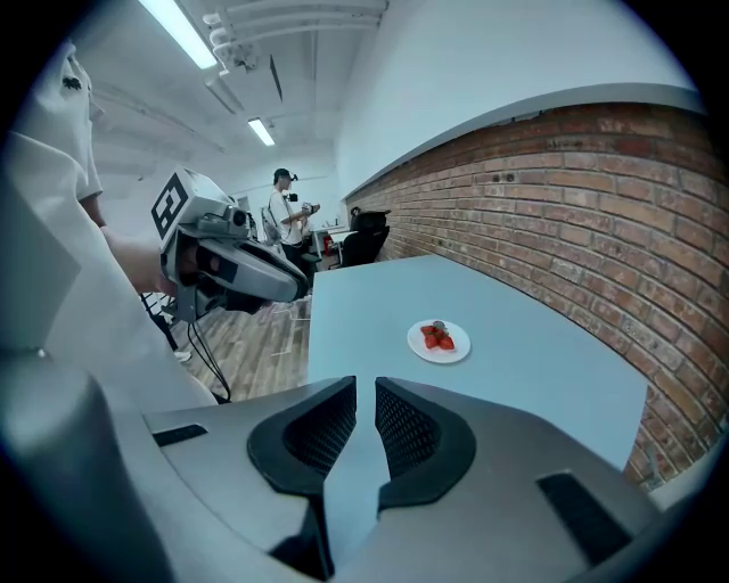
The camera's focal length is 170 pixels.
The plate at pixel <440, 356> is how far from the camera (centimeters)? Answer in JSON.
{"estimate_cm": 34.4}
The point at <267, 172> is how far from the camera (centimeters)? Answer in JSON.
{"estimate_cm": 329.3}
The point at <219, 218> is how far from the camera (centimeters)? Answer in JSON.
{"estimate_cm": 13.5}
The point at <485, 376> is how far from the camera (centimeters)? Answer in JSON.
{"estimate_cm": 28.7}
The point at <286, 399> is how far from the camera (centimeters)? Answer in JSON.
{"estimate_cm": 7.2}
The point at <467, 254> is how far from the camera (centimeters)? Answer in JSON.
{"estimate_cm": 81.5}
